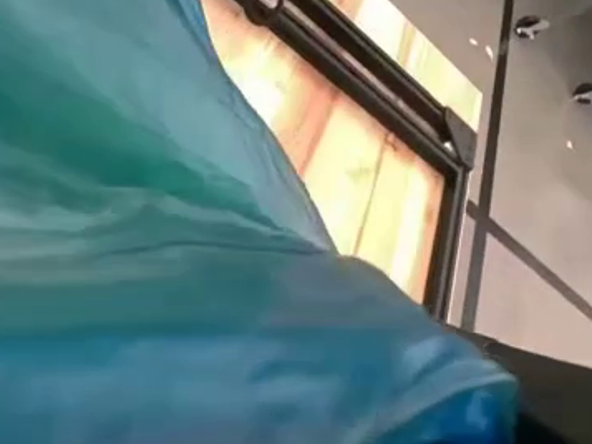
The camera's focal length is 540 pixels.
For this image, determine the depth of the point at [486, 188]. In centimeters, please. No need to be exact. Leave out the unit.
214
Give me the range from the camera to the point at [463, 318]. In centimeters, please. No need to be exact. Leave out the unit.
181
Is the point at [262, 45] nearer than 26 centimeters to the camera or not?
No
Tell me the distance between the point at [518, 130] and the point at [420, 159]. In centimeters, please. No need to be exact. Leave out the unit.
204
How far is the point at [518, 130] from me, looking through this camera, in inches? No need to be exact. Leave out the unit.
96
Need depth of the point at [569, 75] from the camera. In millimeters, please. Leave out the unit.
2944
